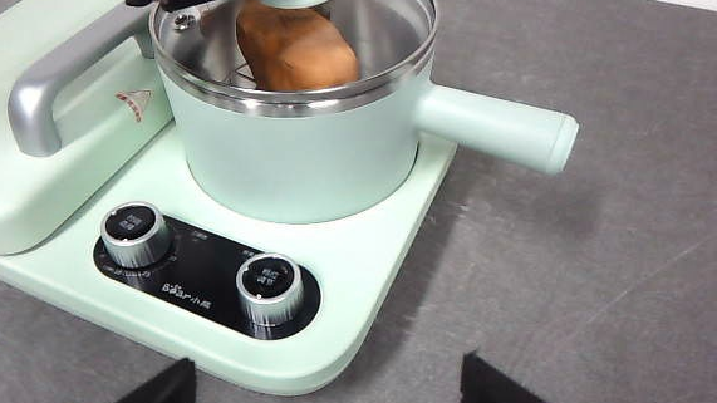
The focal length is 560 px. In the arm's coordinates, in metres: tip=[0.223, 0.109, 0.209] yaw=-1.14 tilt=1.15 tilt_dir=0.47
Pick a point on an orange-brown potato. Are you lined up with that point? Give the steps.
Orange-brown potato: at (296, 53)
Going straight down, the gripper lands: below the picture
Offset right in the picture ≈ -0.021 m
Offset up in the picture ≈ 0.225 m
Picture right, in the arm's axes = (cos(yaw), sin(yaw)) = (cos(-1.14), sin(-1.14)) = (0.418, -0.909)
Picture up, in the arm's axes = (-sin(yaw), cos(yaw)) = (0.909, 0.418)
Move = offset right · picture right + offset up · picture up = -0.021 · (0.418, -0.909) + 0.225 · (0.909, 0.418) = (0.196, 0.113) m
Target = tip + move = (0.223, 0.109) + (0.196, 0.113) = (0.419, 0.222) m
Length of the move = √(0.196² + 0.113²) = 0.226 m
Lined up (within 0.02 m)? 0.226 ≥ 0.02, so no
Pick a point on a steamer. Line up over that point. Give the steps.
Steamer: at (290, 148)
Going straight down, the gripper lands: below the picture
Offset right in the picture ≈ -0.024 m
Offset up in the picture ≈ 0.172 m
Picture right, in the arm's axes = (cos(yaw), sin(yaw)) = (cos(-1.14), sin(-1.14)) = (0.418, -0.909)
Picture up, in the arm's axes = (-sin(yaw), cos(yaw)) = (0.909, 0.418)
Move = offset right · picture right + offset up · picture up = -0.024 · (0.418, -0.909) + 0.172 · (0.909, 0.418) = (0.146, 0.094) m
Target = tip + move = (0.223, 0.109) + (0.146, 0.094) = (0.369, 0.203) m
Length of the move = √(0.146² + 0.094²) = 0.174 m
Lined up before the move (within 0.02 m)? 0.174 ≥ 0.02, so no
